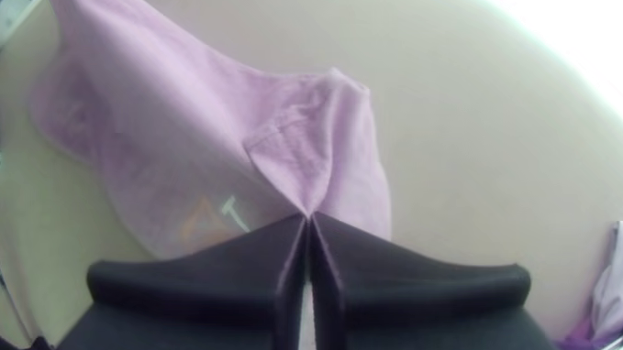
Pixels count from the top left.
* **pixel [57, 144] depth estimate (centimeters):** 29.6
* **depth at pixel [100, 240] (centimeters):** 28.1
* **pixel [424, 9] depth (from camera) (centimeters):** 30.7
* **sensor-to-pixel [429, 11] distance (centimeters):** 30.6
